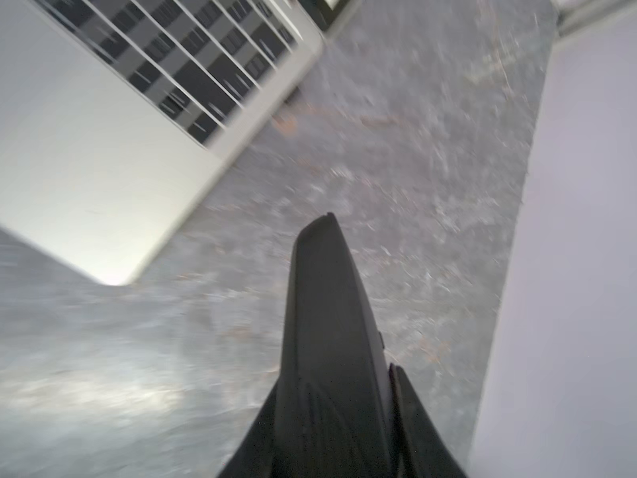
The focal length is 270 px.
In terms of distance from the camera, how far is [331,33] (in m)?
0.208

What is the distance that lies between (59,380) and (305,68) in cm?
24.0

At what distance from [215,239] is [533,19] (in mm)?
456

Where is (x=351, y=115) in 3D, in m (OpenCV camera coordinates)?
(0.029, -0.098, 0.223)

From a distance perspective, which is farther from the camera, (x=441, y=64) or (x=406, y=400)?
(x=441, y=64)

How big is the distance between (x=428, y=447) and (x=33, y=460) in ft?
0.729

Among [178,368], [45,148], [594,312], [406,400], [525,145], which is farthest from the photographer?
[525,145]

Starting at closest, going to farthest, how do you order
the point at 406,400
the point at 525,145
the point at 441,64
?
the point at 406,400 → the point at 441,64 → the point at 525,145

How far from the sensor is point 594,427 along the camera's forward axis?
0.882 feet

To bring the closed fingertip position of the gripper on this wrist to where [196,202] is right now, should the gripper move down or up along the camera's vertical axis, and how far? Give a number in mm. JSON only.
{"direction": "up", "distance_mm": 71}

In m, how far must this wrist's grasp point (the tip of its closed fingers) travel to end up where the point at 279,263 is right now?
0.124

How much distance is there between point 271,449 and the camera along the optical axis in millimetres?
67

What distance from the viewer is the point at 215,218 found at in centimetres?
19.0

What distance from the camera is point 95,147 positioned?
0.519ft

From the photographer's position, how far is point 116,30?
0.516 ft

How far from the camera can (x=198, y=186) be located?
0.178 metres

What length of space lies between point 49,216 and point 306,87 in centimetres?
17.4

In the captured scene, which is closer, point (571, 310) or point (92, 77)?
point (92, 77)

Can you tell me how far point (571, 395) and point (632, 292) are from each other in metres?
0.125

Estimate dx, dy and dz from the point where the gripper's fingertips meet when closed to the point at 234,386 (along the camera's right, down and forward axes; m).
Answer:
(-0.069, 0.053, 0.108)

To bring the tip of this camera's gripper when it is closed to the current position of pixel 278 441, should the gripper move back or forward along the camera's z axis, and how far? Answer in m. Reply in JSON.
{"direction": "back", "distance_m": 0.035}

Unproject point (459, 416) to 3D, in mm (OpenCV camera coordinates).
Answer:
(165, 192, 304)

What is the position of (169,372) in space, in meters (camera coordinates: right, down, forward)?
(-0.098, 0.082, 0.187)

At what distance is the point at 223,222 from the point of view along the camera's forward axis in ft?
0.631

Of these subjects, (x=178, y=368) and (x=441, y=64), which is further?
(x=441, y=64)

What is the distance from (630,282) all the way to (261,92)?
1.363 ft

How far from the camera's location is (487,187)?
0.987 ft
